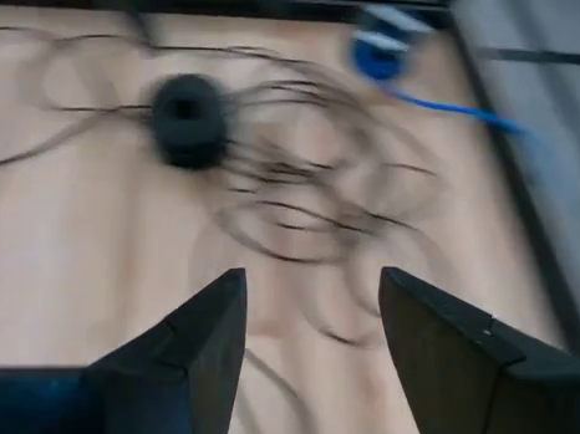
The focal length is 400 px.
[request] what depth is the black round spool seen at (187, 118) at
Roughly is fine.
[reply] 31 centimetres
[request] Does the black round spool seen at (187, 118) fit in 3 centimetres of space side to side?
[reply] nope
